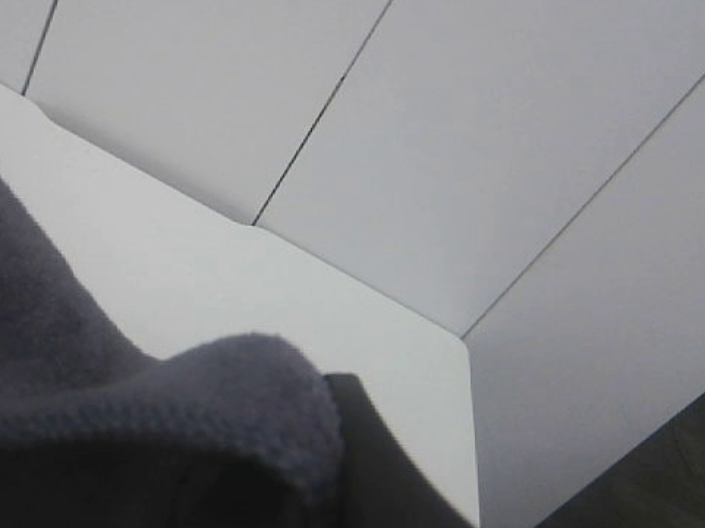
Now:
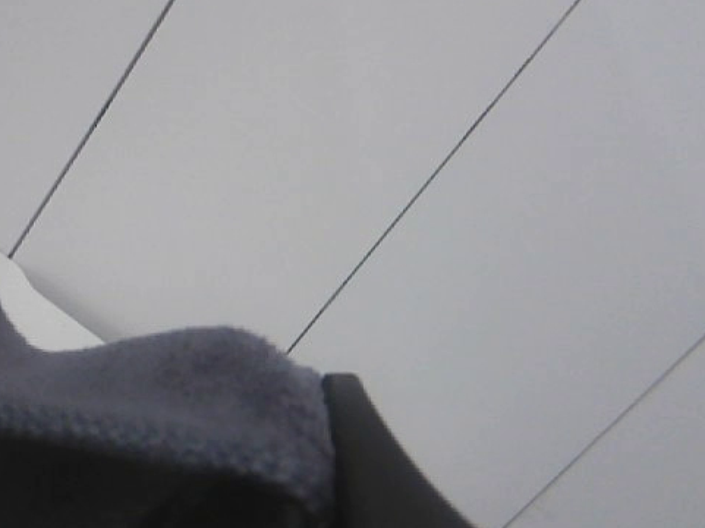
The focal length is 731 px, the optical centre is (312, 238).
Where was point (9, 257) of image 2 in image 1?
[22, 94]
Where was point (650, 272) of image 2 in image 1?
[642, 21]
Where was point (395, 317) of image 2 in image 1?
[394, 103]
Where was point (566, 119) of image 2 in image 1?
out of view
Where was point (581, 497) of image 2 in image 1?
[584, 248]
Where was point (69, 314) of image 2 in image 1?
[90, 141]
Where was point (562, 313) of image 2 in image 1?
[556, 76]
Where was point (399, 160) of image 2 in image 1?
out of view
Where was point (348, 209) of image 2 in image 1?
out of view
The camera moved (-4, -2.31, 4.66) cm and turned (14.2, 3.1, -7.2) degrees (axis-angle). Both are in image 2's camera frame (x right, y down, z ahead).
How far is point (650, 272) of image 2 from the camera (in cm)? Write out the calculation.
Match in image 1: (642, 21)
Lens distortion: small
With the camera's turn undone = (642, 21) rotated by (-14.2, -3.1, 7.2) degrees = (597, 248)
Disparity in x = 597 - 650 = -53 px
Pixels from centre = 597 - 312 = 285 px
Depth = (focal length × move right - pixels from centre × move ahead) / disparity = (731 × (-4) - 285 × 4.66) / (-53) = (-2924 - 1328.1) / (-53) = -4252.1 / (-53) = 80.2 cm
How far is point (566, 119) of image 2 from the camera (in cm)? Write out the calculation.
Match in image 1: out of view, so can't triangulate
Estimated depth ≈ 78.0 cm
